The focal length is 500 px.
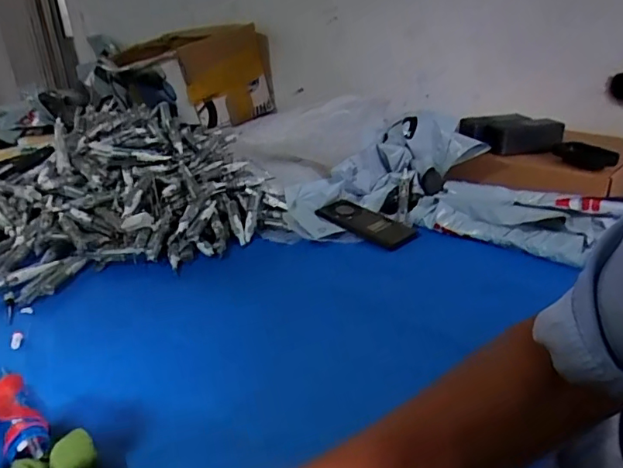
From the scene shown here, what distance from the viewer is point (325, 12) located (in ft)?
3.954

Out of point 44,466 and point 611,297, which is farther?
point 44,466

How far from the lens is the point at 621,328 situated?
1.004 feet

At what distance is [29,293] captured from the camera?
669 mm

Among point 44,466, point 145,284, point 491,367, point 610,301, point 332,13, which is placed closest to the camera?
point 610,301

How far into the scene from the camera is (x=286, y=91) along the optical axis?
53.78 inches

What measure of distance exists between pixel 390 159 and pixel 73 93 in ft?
4.297

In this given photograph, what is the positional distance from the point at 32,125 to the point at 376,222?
126.0 cm

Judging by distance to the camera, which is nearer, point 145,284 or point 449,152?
point 145,284

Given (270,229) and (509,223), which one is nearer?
(509,223)

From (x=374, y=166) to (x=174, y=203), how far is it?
0.357 meters

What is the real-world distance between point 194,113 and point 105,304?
0.752 metres

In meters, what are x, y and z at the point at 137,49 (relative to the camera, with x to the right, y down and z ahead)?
(-0.493, -0.522, 1.416)

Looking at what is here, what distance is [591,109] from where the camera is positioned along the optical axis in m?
0.952

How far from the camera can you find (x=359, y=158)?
0.894 meters

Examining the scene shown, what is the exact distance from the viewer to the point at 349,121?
33.80 inches

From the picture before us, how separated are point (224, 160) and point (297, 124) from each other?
24.9 centimetres

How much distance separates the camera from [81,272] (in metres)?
0.736

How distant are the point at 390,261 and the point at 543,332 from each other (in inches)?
15.50

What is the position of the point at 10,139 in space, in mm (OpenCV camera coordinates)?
(-892, -279, 1480)

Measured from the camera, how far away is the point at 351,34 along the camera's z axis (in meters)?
1.285

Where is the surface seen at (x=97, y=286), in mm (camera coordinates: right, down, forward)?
(-304, 74, 709)

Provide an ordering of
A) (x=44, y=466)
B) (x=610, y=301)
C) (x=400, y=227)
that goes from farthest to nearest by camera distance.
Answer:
1. (x=400, y=227)
2. (x=44, y=466)
3. (x=610, y=301)
